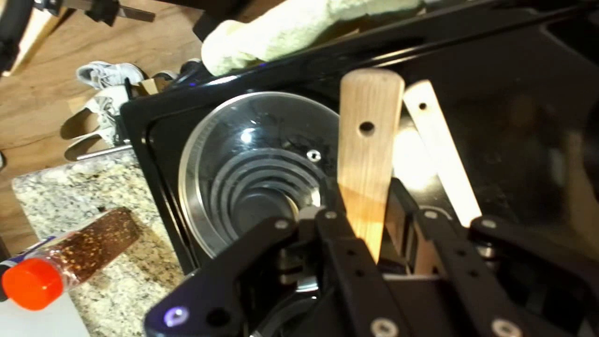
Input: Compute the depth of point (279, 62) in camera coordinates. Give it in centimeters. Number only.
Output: 32.8
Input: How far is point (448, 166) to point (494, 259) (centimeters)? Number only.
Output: 22.4
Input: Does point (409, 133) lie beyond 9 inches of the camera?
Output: yes
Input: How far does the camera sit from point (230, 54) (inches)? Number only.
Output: 15.7
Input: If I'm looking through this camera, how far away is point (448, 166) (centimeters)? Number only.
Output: 32.5
